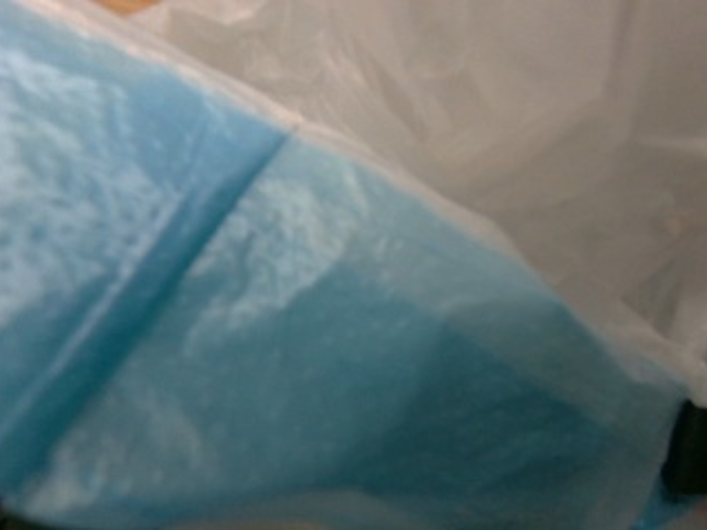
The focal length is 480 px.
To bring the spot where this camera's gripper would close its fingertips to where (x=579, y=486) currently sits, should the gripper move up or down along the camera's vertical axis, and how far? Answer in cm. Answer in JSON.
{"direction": "down", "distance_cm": 2.9}

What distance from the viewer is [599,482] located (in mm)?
74

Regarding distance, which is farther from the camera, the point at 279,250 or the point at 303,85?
the point at 303,85

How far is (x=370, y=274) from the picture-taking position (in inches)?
3.06

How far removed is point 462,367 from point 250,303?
0.035 metres

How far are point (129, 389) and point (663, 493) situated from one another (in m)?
0.084

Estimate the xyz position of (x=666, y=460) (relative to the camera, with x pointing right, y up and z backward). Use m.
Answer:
(0.049, -0.031, -0.072)

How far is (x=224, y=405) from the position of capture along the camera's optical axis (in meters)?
0.073

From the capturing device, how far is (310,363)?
0.245ft

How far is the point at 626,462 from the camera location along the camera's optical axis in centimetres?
7.3

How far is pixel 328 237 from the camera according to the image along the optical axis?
0.079 metres

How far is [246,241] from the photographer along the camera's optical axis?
79 mm

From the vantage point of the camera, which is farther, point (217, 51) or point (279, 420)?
point (217, 51)

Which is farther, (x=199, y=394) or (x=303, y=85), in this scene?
(x=303, y=85)

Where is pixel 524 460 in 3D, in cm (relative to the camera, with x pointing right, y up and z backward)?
(2.7, -3.1, -7.3)

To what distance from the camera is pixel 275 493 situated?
7.3 cm

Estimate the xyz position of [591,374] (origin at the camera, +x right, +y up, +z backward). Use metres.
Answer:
(0.038, -0.018, -0.074)

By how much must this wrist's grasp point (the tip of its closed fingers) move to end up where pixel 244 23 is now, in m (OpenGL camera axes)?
(-0.071, 0.130, -0.136)

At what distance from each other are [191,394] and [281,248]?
1.02 inches

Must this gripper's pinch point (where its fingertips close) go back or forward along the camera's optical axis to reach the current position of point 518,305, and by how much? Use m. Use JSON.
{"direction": "back", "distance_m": 0.036}

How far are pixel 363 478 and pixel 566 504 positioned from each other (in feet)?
0.107

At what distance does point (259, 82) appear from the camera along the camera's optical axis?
24.0cm

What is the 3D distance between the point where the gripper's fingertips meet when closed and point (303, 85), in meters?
0.161

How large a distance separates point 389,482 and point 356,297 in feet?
0.096
